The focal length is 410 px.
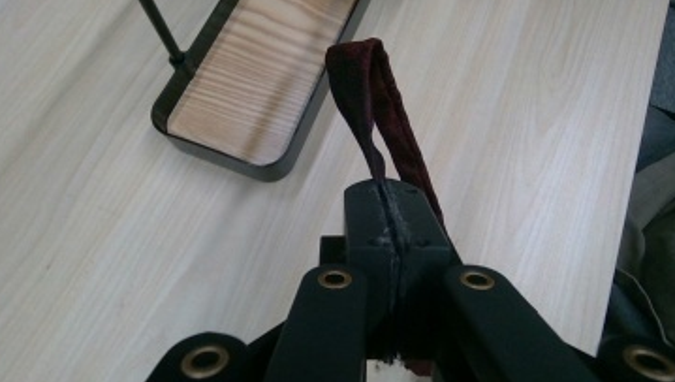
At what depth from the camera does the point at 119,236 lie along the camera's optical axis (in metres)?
0.274

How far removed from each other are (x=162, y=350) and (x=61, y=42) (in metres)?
0.259

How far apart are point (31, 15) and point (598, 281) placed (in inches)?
18.80

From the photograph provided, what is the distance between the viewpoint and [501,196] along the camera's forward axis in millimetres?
281

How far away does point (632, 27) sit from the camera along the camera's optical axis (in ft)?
1.073

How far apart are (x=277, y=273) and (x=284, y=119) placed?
4.25 inches

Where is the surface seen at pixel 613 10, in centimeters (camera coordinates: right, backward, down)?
(23.1, -33.3, -15.1)

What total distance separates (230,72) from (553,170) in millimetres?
246

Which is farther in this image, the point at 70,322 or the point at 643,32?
the point at 643,32

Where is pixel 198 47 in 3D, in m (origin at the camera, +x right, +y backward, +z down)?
(-0.102, -0.297, -0.105)

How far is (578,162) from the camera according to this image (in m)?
0.289

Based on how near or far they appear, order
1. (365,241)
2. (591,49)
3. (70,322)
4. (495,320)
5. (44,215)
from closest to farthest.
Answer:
(495,320) < (365,241) < (70,322) < (44,215) < (591,49)

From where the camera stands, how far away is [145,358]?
0.818 feet

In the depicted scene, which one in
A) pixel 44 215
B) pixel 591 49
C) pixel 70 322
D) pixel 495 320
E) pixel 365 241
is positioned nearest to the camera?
pixel 495 320

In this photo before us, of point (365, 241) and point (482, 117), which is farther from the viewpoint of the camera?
point (482, 117)

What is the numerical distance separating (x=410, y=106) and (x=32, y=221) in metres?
0.278

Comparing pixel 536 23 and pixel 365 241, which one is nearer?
pixel 365 241

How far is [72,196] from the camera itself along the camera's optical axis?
0.284 metres

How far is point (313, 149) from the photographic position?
0.964 feet

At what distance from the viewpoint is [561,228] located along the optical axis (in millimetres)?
273

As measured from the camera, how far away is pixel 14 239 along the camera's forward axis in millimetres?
274

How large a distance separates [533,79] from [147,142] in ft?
0.968

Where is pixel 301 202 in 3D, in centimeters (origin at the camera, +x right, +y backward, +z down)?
(-2.4, -28.1, 0.8)
